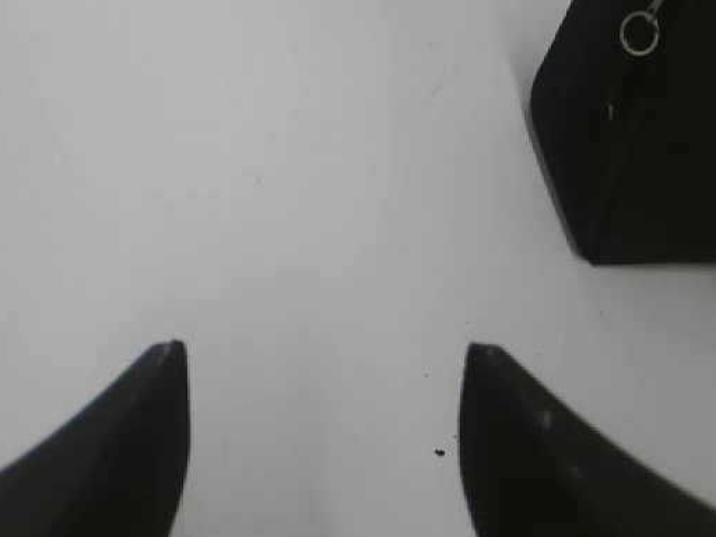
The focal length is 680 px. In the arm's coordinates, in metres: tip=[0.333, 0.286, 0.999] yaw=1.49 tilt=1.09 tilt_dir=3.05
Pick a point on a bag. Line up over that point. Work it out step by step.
Bag: at (642, 105)
Spot straight below the gripper: below the picture
Gap right in the picture ~ 0.153 m
Gap up in the picture ~ 0.198 m
Picture right, in the arm's axes = (cos(yaw), sin(yaw)) = (cos(1.49), sin(1.49)) = (0.081, 0.997)
Picture up, in the arm's axes = (-sin(yaw), cos(yaw)) = (-0.997, 0.081)
Move = gap right * picture right + gap up * picture up = 0.153 * (0.081, 0.997) + 0.198 * (-0.997, 0.081) = (-0.185, 0.169) m
Target = tip + move = (0.333, 0.286) + (-0.185, 0.169) = (0.148, 0.455) m
Length of the move = sqrt((-0.185)**2 + 0.169**2) = 0.251 m
Lined up before the move (within 0.02 m)? 0.251 >= 0.02, so no
